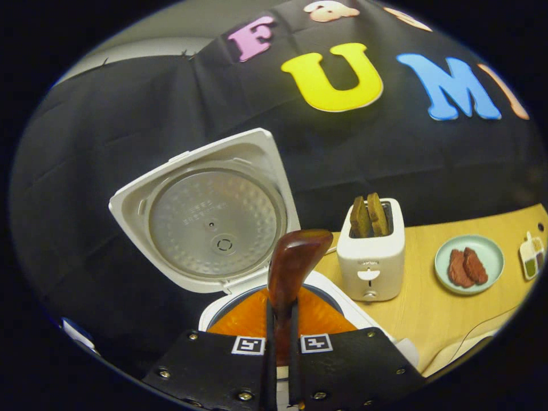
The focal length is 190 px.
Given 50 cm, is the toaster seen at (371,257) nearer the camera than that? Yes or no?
Yes.
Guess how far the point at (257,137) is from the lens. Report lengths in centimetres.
About 19.9 cm.
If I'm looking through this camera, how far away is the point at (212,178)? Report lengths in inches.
About 8.3 in.
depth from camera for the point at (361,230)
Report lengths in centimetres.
About 31.0 cm.
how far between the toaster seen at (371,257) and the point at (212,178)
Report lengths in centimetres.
About 26.0 cm.
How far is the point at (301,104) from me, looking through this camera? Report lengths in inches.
About 21.8 in.
